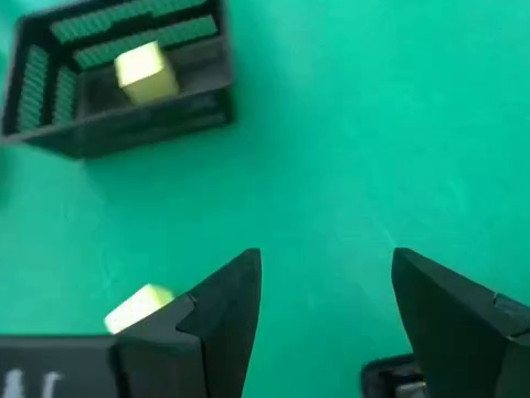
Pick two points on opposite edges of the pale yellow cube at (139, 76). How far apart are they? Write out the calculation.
Physical span ≈ 3.8 cm
Opposite edges: (118, 83), (171, 66)
Span in pixels = √((171 - 118)² + (83 - 66)²) = 56 px
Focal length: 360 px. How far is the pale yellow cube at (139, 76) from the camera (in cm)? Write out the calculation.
Distance from the camera = focal length · physical span / span in pixels = 360 · 3.8 / 56 = 24.4 cm
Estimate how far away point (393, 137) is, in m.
0.235
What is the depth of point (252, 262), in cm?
9.3
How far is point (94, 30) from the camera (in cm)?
26.6
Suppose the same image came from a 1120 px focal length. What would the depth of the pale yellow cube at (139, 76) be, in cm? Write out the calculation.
Distance from the camera = focal length · physical span / span in pixels = 1120 · 3.8 / 56 = 76.0 cm
